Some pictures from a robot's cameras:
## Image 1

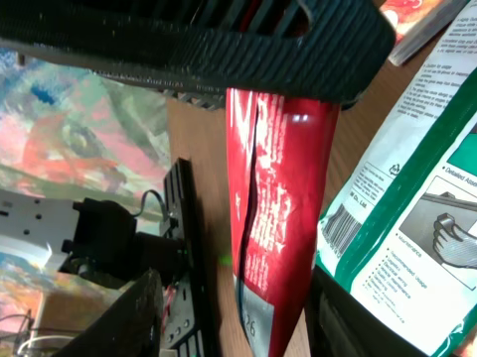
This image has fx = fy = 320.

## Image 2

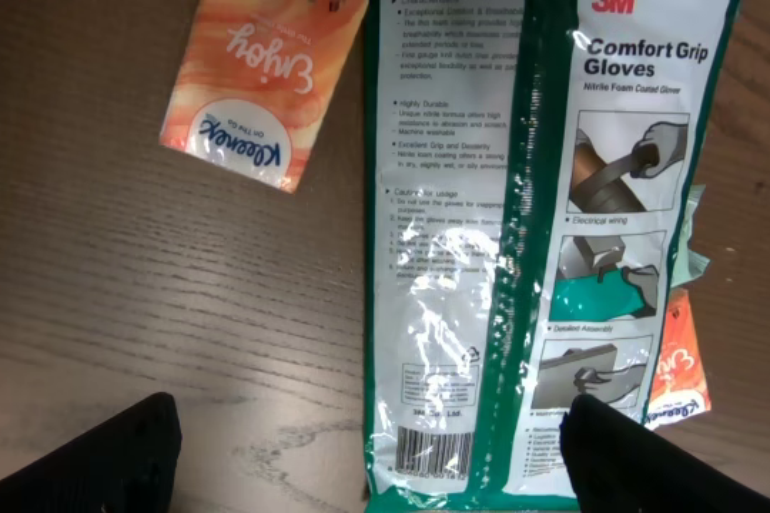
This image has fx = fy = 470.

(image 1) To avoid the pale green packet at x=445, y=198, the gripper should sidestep left.
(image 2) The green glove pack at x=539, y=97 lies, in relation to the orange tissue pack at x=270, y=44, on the right side of it in the image.
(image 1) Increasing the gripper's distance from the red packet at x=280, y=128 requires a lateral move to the left.
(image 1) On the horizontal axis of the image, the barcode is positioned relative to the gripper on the right.
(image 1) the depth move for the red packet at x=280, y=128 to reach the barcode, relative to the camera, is farther
